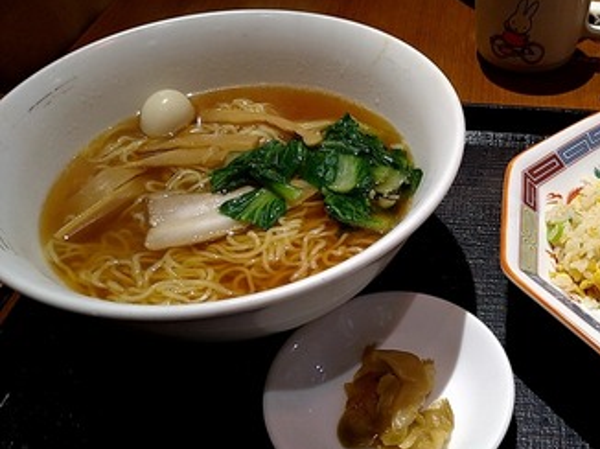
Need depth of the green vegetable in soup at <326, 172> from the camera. 0.451 m
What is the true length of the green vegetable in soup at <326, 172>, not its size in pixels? 0.095 m
